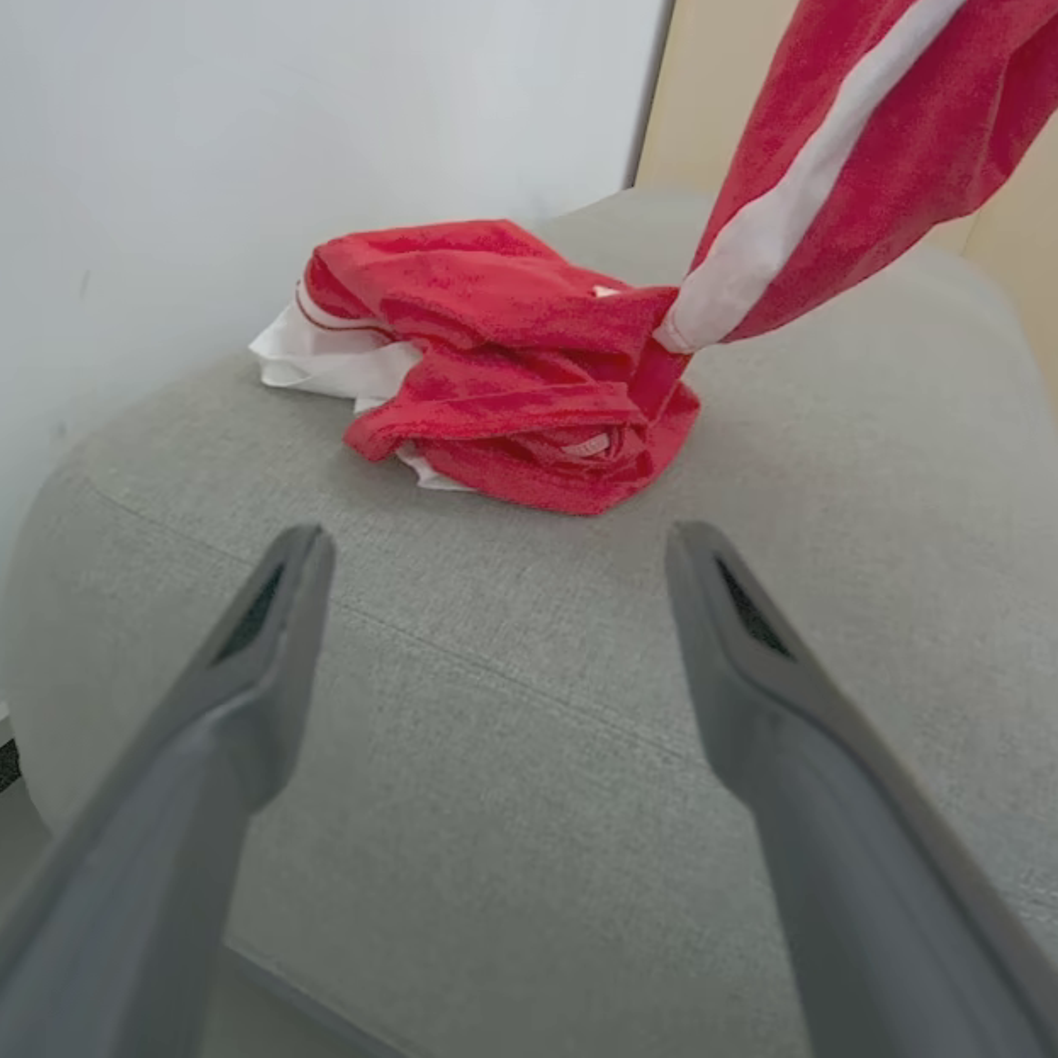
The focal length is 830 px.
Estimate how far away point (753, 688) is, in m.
0.078
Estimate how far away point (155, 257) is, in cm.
57.6
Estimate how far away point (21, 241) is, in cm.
47.4
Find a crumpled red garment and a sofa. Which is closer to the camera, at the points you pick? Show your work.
Crumpled red garment: at (495, 362), depth: about 35.9 cm
Sofa: at (535, 799), depth: about 30.8 cm
Compare the depths: 30.8 < 35.9
Closer to the camera: sofa
